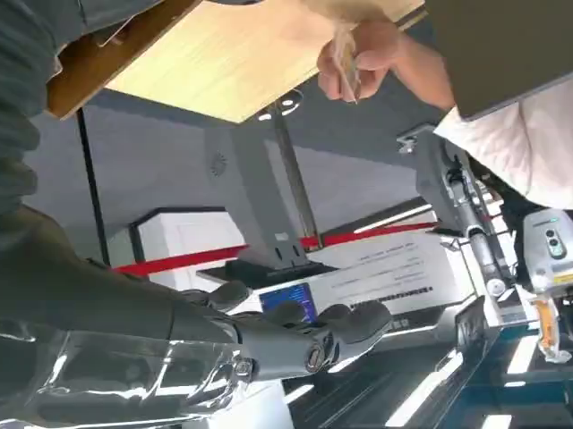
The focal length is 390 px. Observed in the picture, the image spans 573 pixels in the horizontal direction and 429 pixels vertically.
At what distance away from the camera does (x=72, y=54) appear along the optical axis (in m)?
0.28

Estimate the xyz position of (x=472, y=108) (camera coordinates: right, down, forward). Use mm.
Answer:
(124, -71, 255)

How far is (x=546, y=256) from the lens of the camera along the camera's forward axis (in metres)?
1.59

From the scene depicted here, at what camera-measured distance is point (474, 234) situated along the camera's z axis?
1.82 m

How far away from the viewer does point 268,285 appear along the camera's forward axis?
1.14m

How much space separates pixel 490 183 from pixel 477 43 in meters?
1.81

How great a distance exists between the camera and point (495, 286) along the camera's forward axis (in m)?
1.73

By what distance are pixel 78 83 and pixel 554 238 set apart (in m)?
1.83

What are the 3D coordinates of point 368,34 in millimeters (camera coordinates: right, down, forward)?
(99, -218, 466)

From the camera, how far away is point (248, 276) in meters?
1.16

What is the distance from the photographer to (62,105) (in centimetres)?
28.4

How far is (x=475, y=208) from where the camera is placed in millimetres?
1825

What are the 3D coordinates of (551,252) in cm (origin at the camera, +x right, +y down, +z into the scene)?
(111.4, 16.0, 158.0)

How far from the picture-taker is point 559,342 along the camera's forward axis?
1639 millimetres
